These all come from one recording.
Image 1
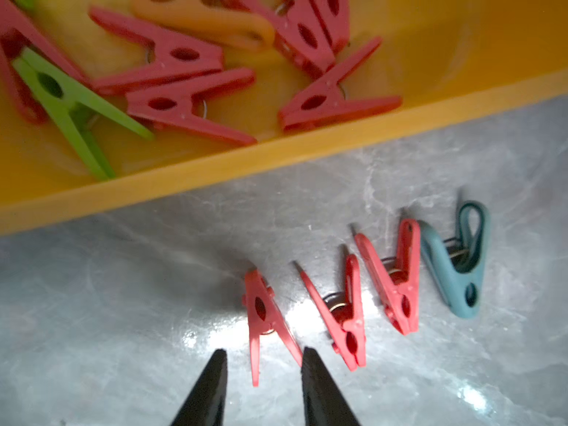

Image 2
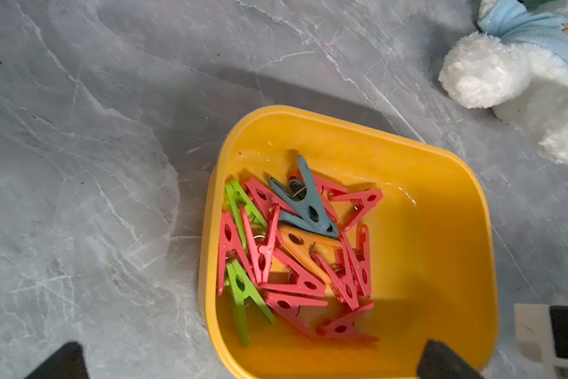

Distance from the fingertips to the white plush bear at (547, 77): 44.8 cm.
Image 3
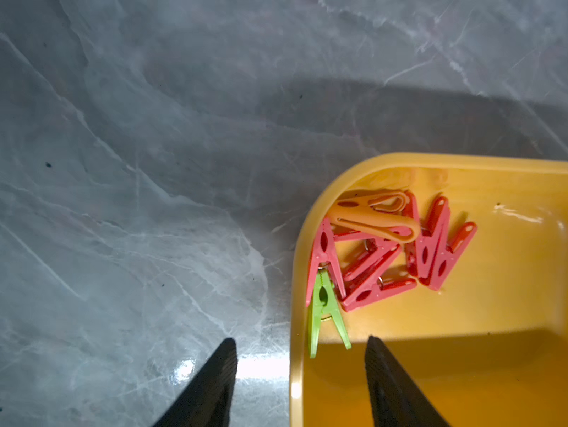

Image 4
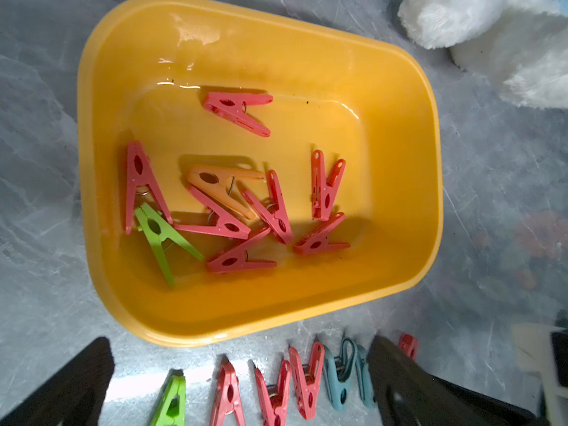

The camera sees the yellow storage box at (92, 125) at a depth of 11.8 cm.
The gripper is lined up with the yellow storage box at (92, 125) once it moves 6.9 cm left and 6.2 cm up.
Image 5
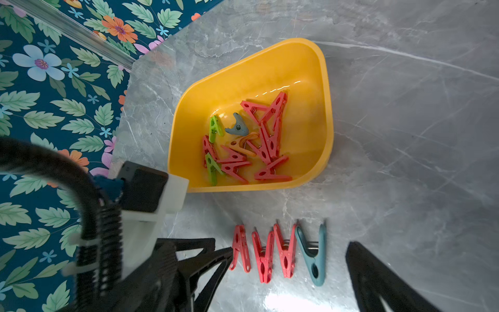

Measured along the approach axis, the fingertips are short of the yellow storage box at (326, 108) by 10.5 cm.
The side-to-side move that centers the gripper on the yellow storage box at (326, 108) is 6.6 cm right.
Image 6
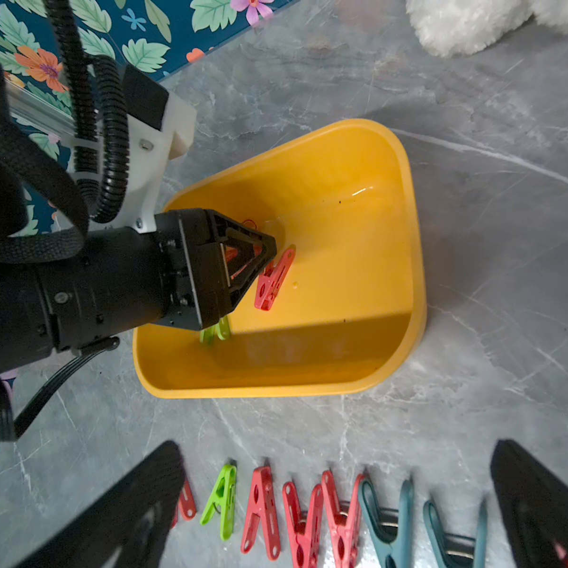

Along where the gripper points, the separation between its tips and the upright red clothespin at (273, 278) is 16.2 cm.
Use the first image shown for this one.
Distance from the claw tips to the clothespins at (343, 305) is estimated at 5.5 cm.
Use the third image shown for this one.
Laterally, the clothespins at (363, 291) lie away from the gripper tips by 3.9 cm right.
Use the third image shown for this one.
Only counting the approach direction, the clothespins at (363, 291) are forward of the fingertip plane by 6.2 cm.
